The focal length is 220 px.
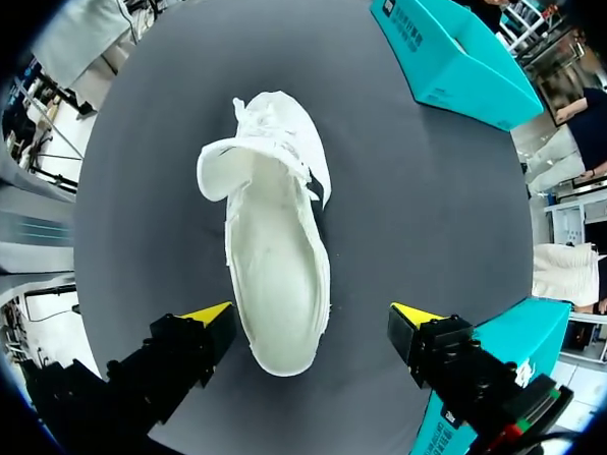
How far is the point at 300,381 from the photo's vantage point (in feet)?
0.76

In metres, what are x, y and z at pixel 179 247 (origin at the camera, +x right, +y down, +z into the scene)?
(-0.160, 0.026, 0.243)

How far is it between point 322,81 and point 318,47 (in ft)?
0.34

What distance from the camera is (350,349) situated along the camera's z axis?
9.45 inches

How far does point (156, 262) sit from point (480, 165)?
1.798 feet

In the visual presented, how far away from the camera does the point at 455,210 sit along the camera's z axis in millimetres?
267

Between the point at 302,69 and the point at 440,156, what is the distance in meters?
0.26

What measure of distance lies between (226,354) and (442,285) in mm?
314

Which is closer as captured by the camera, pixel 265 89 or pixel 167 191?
pixel 167 191

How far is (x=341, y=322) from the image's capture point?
0.24m

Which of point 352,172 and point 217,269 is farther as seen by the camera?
point 352,172

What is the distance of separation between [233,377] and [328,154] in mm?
327

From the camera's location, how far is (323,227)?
25.4 cm

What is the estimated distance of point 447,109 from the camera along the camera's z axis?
0.28m

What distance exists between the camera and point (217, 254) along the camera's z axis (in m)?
0.24

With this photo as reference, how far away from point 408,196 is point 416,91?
20.1cm

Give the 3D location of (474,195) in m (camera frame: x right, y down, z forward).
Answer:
(0.284, -0.054, 0.272)

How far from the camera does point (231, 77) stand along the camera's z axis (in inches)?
10.76

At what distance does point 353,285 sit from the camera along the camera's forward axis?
249 mm

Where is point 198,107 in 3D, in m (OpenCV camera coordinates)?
(-0.165, -0.186, 0.265)
